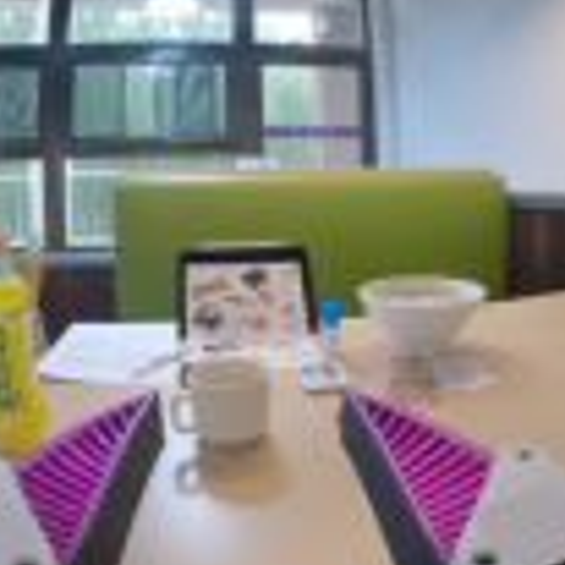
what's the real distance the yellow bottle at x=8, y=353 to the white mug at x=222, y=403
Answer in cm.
22.3
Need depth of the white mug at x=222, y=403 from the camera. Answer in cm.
46.3
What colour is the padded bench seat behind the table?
The bench seat is green.
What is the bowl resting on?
The wooden table.
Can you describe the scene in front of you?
I'm looking across a light wooden table with a mug, a bowl, some papers, a bottle and a dark-framed item with stickers or pictures on it. Behind the table there is a padded bench, with large windows and a pale wall further back. My two gripper fingers are visible at the bottom of the view.
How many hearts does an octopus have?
An octopus has three hearts.
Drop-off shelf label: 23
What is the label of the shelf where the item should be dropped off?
The drop-off shelf label is 23.
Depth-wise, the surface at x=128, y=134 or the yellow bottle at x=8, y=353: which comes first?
yellow bottle at x=8, y=353
